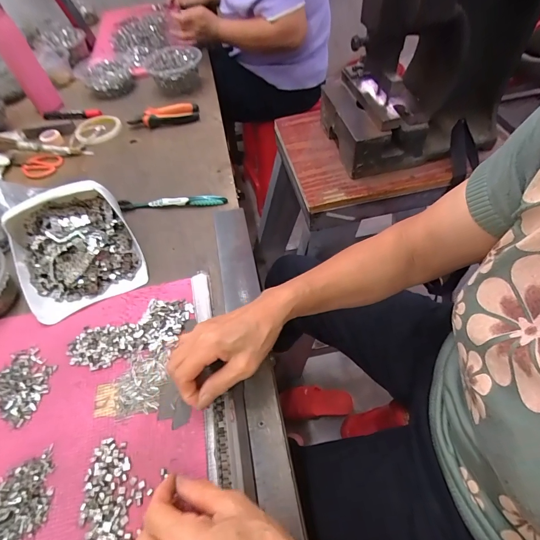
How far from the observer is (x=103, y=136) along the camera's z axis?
70.7 cm

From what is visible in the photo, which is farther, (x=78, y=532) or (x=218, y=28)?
(x=218, y=28)

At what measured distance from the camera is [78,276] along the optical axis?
445 mm

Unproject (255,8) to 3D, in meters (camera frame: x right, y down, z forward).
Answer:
(-0.039, -0.700, 0.885)

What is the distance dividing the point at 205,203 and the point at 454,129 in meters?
0.47

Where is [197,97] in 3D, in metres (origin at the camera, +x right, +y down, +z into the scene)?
(-0.172, -0.408, 0.781)

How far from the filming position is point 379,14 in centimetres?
46.7

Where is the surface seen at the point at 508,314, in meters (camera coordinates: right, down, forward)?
(0.196, 0.036, 0.271)

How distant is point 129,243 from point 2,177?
1.304 feet

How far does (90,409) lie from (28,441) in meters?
0.06

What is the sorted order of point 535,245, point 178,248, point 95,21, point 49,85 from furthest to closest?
1. point 95,21
2. point 49,85
3. point 178,248
4. point 535,245

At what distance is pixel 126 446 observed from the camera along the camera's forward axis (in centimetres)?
33.5

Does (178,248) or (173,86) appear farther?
(173,86)

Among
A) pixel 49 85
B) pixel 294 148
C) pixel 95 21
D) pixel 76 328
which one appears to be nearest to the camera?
pixel 76 328

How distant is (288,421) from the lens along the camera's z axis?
3.161 feet

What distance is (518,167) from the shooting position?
0.871 ft

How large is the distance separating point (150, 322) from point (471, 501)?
1.341 ft

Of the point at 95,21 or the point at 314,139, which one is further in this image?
the point at 95,21

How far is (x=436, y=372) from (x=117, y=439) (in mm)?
395

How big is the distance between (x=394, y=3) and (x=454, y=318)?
0.44 metres

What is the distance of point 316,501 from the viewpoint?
47.1 cm

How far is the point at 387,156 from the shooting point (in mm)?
580

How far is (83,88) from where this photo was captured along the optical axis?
2.976 ft
